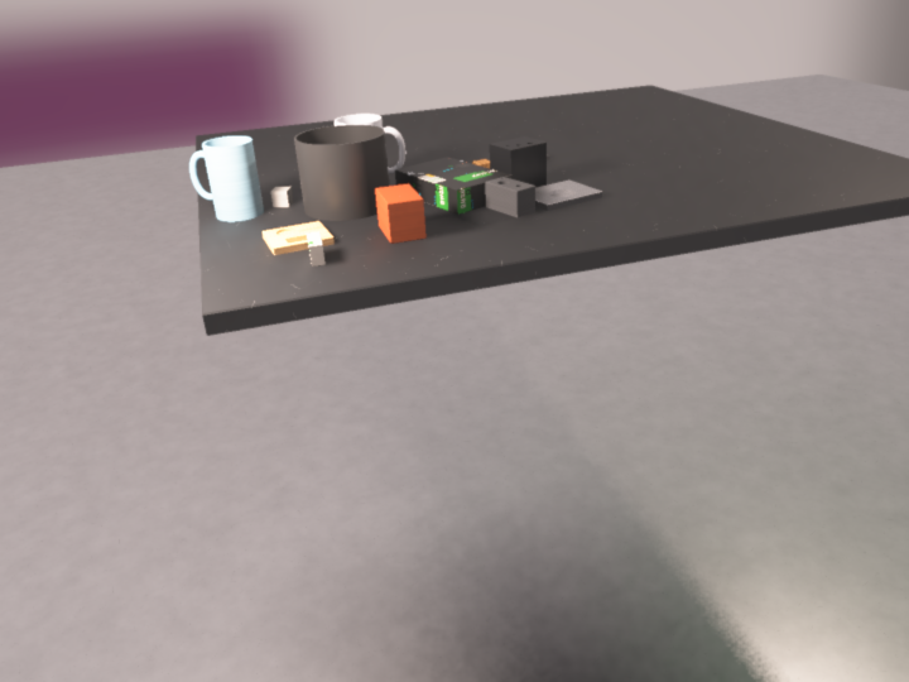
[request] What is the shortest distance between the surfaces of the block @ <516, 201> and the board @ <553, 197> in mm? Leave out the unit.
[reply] 17
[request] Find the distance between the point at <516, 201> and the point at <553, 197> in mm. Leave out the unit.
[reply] 84
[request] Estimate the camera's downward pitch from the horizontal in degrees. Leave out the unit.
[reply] 27
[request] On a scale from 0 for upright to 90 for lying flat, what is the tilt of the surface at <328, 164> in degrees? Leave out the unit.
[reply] 0
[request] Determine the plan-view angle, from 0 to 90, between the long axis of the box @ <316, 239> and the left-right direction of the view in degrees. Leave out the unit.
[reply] 77
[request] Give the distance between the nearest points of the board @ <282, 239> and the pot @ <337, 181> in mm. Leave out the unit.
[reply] 34
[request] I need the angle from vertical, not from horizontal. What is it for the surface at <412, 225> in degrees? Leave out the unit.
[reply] 0
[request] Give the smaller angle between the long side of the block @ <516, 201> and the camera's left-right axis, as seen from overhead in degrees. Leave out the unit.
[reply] 52
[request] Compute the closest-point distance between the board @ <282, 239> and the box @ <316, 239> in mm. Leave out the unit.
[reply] 18
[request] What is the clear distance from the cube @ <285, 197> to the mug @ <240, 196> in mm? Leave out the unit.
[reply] 17
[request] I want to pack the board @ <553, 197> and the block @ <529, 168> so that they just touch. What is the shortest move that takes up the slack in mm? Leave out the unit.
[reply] 23
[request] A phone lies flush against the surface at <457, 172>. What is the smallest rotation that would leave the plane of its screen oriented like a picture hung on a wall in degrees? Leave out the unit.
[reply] 90
